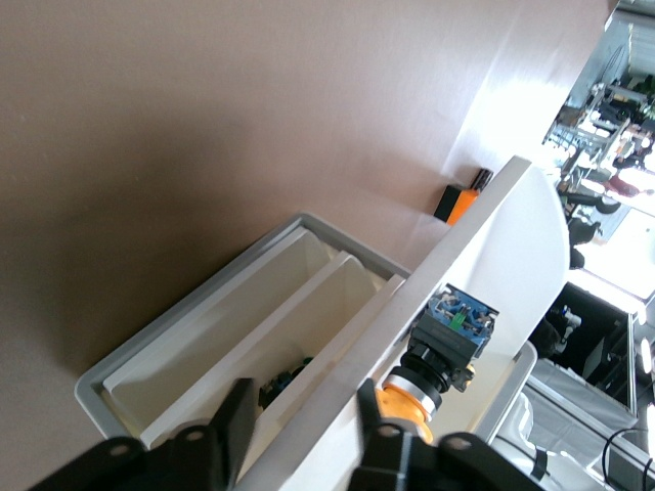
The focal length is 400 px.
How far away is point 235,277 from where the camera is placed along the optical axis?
403 mm

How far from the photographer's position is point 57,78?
0.217 metres

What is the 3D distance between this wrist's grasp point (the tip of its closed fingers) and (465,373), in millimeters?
80

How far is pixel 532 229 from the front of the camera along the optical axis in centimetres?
25.0

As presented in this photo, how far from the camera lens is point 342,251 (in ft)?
1.391

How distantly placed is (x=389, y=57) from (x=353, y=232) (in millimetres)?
248

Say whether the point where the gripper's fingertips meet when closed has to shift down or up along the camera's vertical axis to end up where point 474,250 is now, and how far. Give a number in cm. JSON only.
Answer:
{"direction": "up", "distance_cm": 6.2}

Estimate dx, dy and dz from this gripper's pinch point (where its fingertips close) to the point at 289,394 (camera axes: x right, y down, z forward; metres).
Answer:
(-0.015, 0.027, 0.079)

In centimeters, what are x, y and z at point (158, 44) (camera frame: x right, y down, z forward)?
(-10.9, -12.9, 24.7)

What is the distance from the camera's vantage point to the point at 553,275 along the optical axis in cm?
26.7

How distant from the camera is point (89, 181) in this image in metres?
0.259

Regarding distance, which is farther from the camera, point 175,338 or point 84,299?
point 175,338

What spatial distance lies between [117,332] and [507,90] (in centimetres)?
80.8

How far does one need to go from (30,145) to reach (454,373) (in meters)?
0.262

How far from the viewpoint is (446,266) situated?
188mm

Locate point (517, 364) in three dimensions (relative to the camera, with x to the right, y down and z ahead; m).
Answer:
(0.158, 0.097, 0.335)

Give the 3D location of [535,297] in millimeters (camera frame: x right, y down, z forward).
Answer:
(147, 34, 283)

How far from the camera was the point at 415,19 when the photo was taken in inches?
17.20

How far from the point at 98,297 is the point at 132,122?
0.466 feet

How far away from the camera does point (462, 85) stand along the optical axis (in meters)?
0.620

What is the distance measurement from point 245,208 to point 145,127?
0.438ft

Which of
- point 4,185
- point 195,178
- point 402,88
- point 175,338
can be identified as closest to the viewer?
point 4,185

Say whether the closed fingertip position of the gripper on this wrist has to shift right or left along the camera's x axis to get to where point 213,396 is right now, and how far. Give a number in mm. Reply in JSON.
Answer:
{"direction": "left", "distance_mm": 87}

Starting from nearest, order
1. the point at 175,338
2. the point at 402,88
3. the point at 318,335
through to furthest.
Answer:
the point at 175,338 < the point at 318,335 < the point at 402,88

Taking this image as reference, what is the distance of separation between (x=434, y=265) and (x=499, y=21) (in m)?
0.589

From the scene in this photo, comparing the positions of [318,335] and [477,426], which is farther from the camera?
[318,335]

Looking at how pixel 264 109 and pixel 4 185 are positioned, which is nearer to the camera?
pixel 4 185
